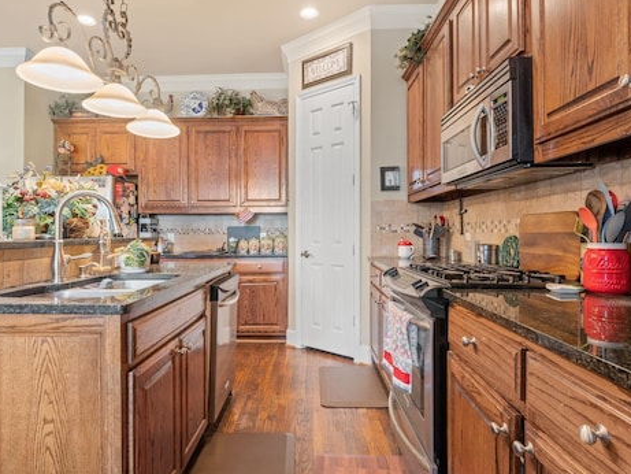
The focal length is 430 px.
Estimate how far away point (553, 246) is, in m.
1.863
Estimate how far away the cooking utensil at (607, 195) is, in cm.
143.9
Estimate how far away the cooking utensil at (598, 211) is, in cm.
148.1
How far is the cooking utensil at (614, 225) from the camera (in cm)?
141.6
